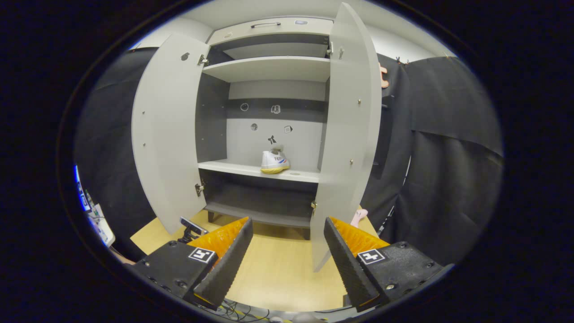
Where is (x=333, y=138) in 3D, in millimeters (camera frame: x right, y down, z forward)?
(108, -73, 325)

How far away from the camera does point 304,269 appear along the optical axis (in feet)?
1.252

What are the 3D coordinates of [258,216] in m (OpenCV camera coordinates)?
(-0.121, 0.234, 0.534)

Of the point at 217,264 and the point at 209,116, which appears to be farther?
the point at 209,116

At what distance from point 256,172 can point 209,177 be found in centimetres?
27.4

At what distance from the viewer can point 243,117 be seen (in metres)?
0.683

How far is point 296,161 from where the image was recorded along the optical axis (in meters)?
0.728

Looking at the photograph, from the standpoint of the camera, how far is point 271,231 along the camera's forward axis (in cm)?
59.5

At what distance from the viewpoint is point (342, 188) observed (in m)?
0.235

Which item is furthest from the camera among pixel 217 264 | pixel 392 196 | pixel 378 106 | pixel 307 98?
pixel 392 196

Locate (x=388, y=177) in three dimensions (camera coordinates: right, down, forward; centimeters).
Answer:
(78.2, 11.2, 91.9)

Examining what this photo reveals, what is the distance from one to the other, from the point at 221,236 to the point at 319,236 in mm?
319

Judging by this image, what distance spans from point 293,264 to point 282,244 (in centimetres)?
12.1

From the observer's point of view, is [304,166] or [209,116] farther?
[304,166]

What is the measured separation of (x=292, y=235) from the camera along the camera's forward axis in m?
0.578

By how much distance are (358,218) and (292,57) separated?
89.2 centimetres

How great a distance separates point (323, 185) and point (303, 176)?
0.118 meters

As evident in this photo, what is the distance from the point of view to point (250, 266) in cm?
38.1

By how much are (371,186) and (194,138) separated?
1164 mm

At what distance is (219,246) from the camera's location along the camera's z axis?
85 mm

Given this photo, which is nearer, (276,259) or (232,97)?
(276,259)

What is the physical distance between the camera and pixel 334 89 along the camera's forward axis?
0.316m

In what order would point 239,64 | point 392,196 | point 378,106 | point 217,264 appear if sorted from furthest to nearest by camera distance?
point 392,196, point 239,64, point 378,106, point 217,264
